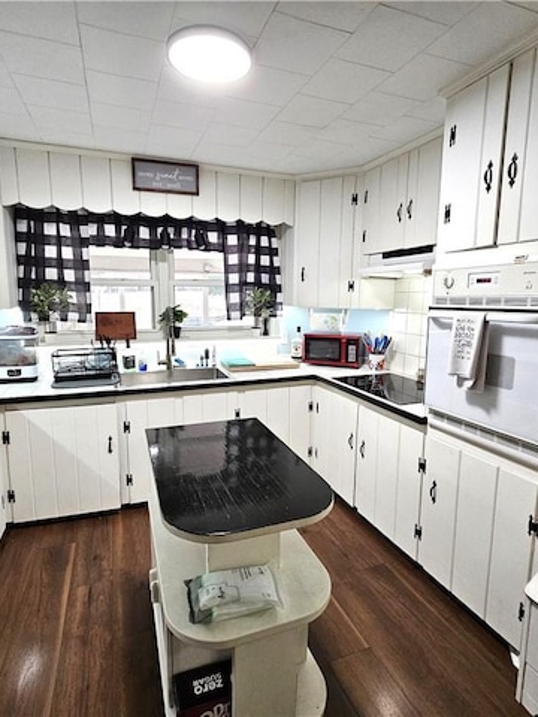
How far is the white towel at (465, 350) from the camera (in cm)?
172.5
